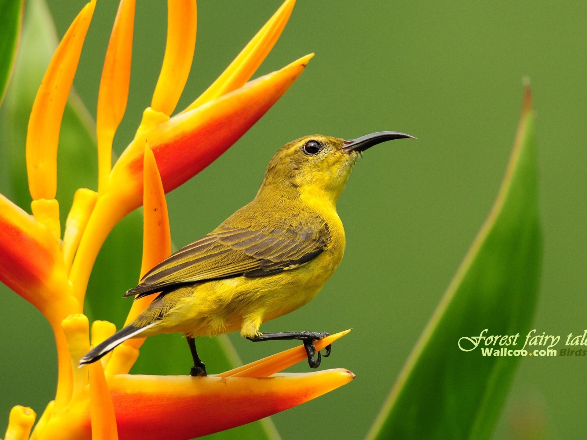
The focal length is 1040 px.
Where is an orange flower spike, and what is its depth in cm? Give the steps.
Location: (150, 256)
Edges: (126, 372), (150, 149)
Apparent size = √((150 − 126)² + (372 − 149)²) = 224 px
Physical size ≈ 4.8 cm
Depth = focal length × physical size ÷ apparent size = 1040 × 4.8 ÷ 224 = 22.3 cm
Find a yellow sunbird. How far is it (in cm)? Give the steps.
Location: (256, 253)
Edges: (80, 363), (394, 131)
Apparent size = √((394 − 80)² + (363 − 131)²) = 390 px
Physical size ≈ 9.9 cm
Depth = focal length × physical size ÷ apparent size = 1040 × 9.9 ÷ 390 = 26.4 cm
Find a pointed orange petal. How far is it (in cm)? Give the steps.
Location: (199, 135)
Edges: (111, 191), (312, 55)
Apparent size = √((312 − 111)² + (191 − 55)²) = 243 px
Physical size ≈ 5.5 cm
Depth = focal length × physical size ÷ apparent size = 1040 × 5.5 ÷ 243 = 23.5 cm
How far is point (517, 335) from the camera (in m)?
0.282
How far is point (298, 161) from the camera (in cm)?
29.8
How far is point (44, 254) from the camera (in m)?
0.227
